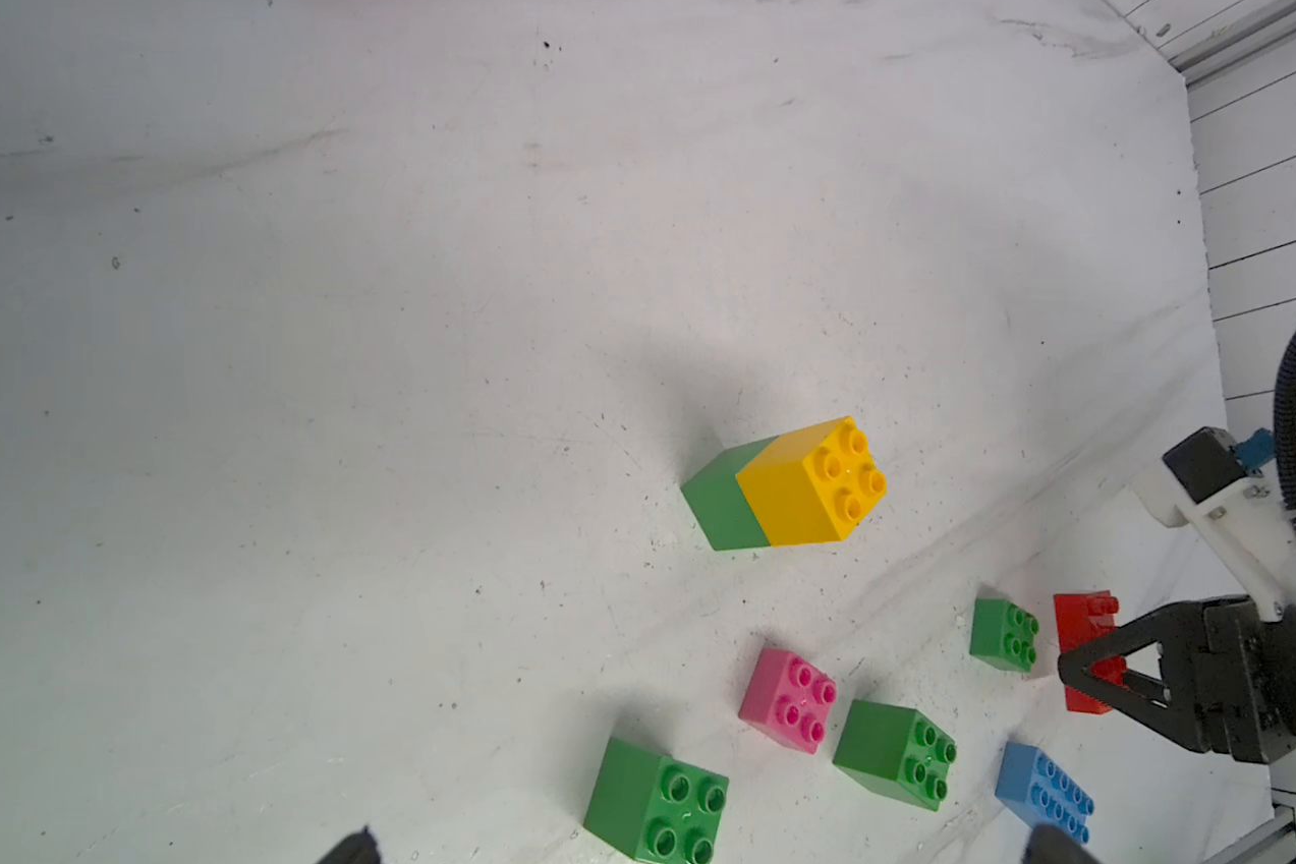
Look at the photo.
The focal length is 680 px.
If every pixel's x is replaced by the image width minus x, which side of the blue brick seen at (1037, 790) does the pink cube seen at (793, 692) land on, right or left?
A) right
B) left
A
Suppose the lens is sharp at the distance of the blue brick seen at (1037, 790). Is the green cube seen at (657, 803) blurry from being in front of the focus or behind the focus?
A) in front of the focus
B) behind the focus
A
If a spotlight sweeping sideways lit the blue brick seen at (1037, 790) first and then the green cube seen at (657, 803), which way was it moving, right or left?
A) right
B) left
B
